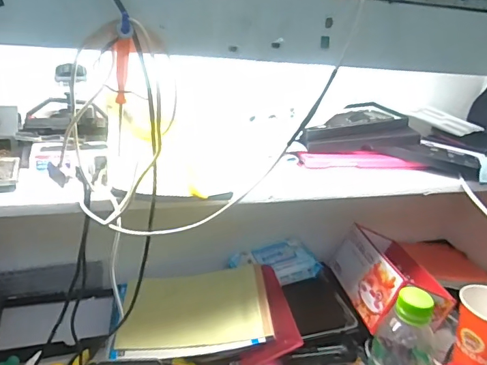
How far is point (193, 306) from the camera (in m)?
0.621
